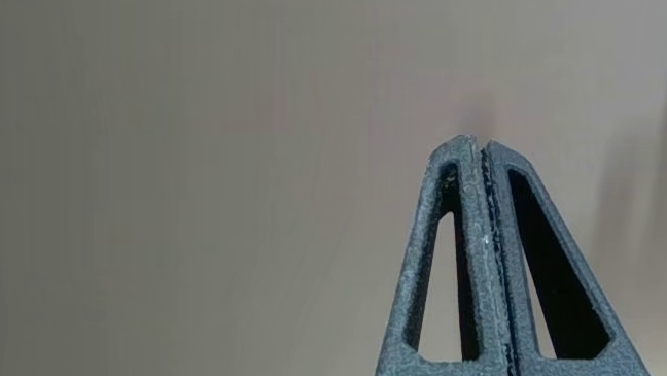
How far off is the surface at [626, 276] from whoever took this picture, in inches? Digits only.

24.1

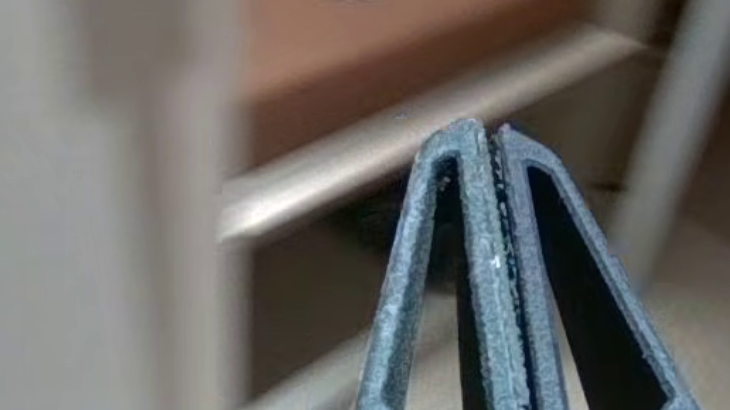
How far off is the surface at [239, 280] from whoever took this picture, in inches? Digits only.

47.3

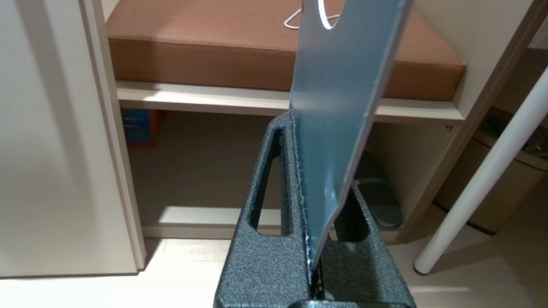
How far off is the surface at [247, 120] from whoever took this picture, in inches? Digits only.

45.8

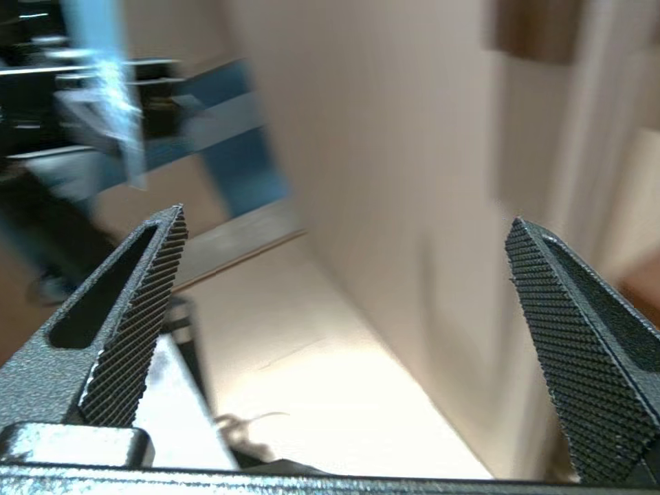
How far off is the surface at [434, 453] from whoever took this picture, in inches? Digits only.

37.0

